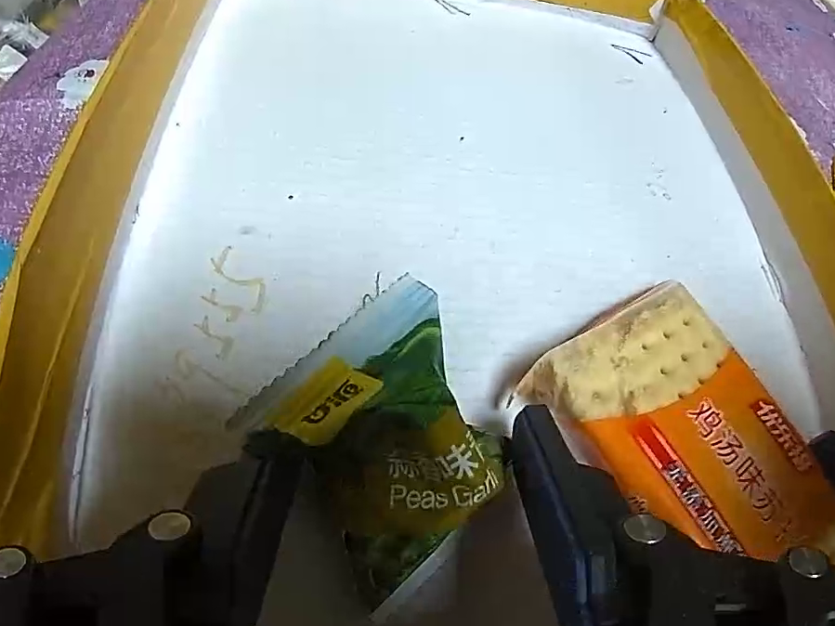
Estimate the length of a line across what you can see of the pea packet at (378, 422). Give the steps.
Actual size: about 4.3 cm
Endpoints: (318, 344), (459, 527)
Size in pixels = sqrt((459 - 318)^2 + (527 - 344)^2) = 231 px
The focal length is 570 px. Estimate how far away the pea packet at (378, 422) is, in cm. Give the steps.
Depth = focal length * actual size / size in pixels = 570 * 4.3 / 231 = 10.6 cm
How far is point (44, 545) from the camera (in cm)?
9.1
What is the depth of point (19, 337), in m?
0.092
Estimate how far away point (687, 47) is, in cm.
24.3
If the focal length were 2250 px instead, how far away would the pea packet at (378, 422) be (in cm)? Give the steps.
Depth = focal length * actual size / size in pixels = 2250 * 4.3 / 231 = 41.9 cm
